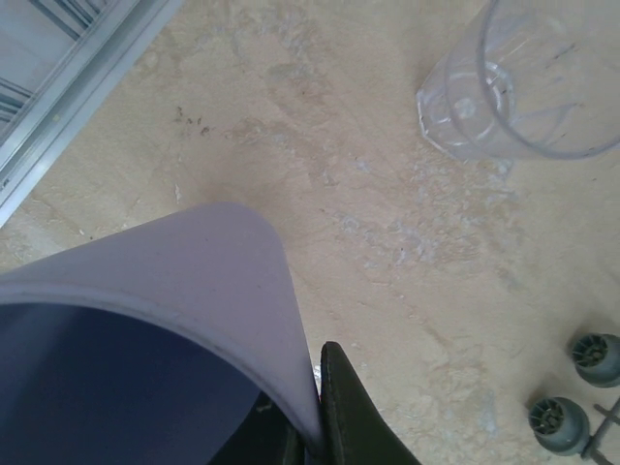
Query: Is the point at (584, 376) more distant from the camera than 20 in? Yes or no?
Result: no
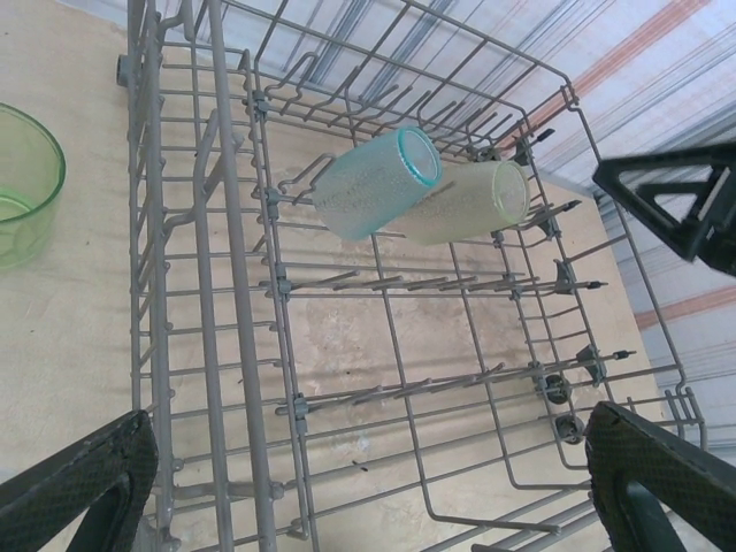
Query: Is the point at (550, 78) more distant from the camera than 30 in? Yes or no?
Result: no
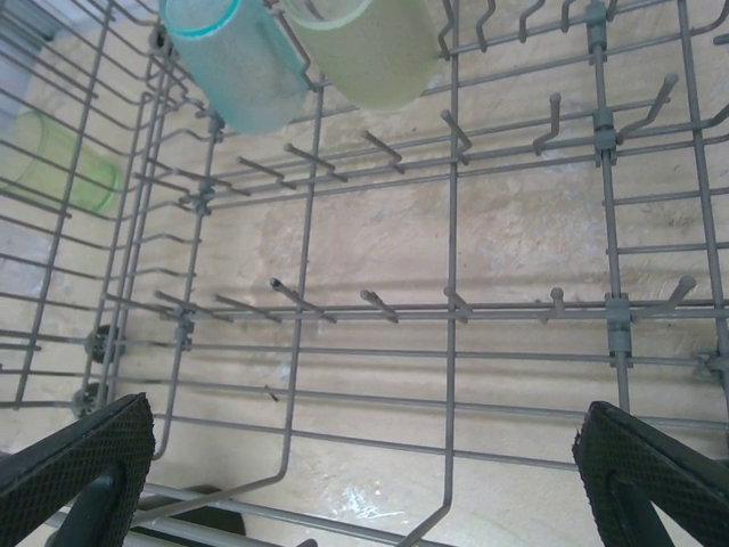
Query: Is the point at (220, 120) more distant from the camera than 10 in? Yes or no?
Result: yes
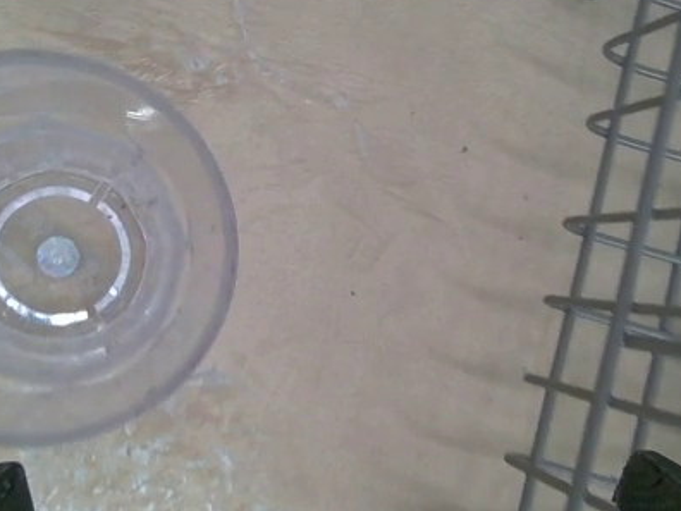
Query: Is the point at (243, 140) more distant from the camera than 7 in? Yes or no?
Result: yes
